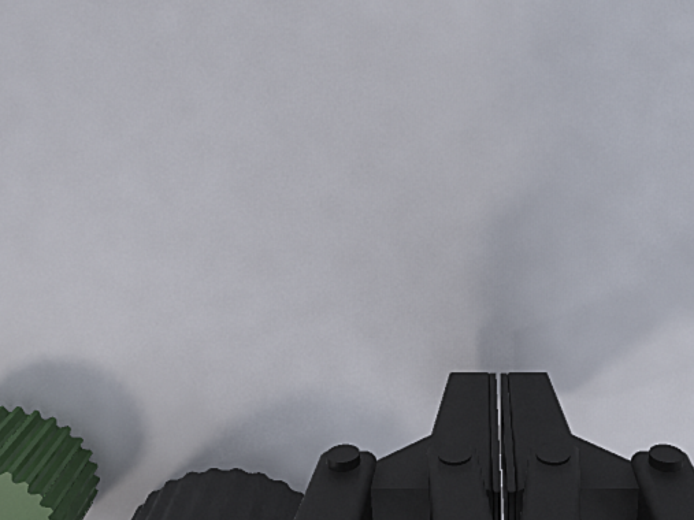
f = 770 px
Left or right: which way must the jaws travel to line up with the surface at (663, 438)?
To bring the tool in line with the surface at (663, 438), nudge it right.

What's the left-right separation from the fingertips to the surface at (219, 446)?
Measured sideways from the fingers, the position of the surface at (219, 446) is 2.1 inches to the left.

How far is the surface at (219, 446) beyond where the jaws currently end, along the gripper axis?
The gripper's remaining advance to be level with the surface at (219, 446) is 0.2 inches.

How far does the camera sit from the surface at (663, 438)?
From the viewpoint of this photo, the surface at (663, 438) is 5.9 inches away.

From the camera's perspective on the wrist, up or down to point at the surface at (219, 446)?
To point straight at the surface at (219, 446), the robot's hand shifts in its camera picture down.

